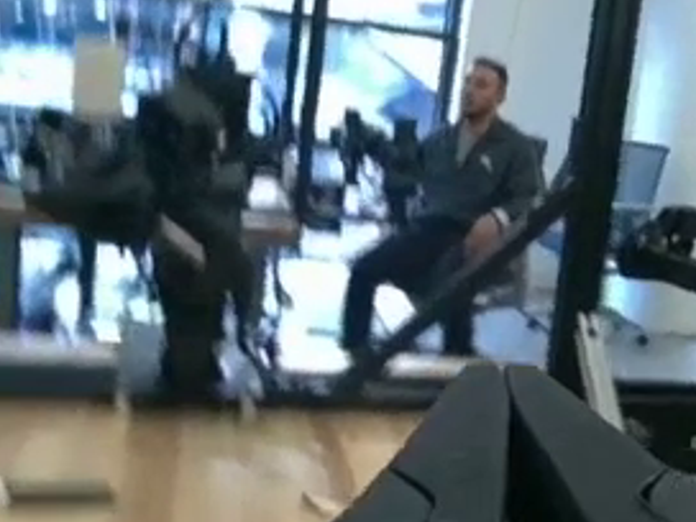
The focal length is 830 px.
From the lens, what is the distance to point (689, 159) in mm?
4022

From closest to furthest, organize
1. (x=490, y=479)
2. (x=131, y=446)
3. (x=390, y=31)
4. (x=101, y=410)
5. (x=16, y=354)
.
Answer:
1. (x=490, y=479)
2. (x=131, y=446)
3. (x=101, y=410)
4. (x=16, y=354)
5. (x=390, y=31)

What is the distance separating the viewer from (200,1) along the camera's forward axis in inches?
158.68

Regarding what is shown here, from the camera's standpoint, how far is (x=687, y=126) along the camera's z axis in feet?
13.177

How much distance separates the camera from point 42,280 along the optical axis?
8.726ft

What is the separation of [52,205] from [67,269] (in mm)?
2438

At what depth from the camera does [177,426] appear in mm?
716

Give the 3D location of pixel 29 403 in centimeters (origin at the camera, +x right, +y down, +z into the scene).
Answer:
(-27.1, 12.2, 74.1)

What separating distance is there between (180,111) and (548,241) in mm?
413

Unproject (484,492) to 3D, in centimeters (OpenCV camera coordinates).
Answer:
(1.2, 2.0, 7.0)

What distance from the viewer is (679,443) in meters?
0.820

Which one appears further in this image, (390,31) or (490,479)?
(390,31)

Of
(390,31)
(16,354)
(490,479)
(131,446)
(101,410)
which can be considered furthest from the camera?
(390,31)

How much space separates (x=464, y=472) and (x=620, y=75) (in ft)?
2.443

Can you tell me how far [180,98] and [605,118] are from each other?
1.264 ft

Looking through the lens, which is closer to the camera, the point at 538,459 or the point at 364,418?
the point at 538,459

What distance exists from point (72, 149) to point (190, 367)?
0.244 meters

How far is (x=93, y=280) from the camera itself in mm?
3023

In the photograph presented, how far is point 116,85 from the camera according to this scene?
2.707 meters

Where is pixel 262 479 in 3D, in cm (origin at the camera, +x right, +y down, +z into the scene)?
(-6.2, 16.3, 62.7)

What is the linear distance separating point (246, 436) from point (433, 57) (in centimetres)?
376.4

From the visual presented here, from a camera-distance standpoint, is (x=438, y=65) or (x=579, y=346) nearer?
(x=579, y=346)

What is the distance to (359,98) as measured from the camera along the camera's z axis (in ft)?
13.939
